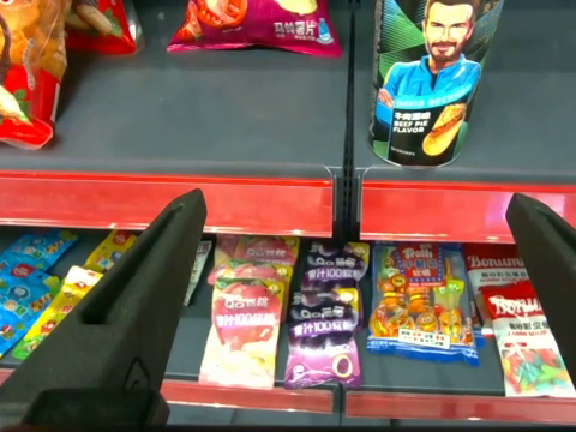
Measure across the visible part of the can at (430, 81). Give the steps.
Actual span ≈ 5.8 cm
Opposite edges: (374, 79), (478, 84)
Span in pixels = √((478 - 374)² + (84 - 79)²) = 104 px
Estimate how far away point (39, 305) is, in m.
0.70
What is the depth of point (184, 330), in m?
0.62
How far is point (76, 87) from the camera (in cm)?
34.1
